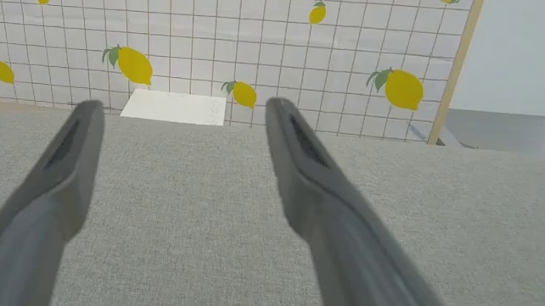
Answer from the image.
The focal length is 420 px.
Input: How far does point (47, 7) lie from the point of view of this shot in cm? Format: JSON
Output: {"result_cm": 81.2}
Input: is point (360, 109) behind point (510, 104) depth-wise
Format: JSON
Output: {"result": false}
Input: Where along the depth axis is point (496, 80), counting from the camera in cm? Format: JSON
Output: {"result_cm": 117.1}
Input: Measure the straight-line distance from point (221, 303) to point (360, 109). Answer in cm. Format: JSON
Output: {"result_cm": 79.5}
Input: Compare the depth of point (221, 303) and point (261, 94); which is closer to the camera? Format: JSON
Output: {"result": "point (221, 303)"}
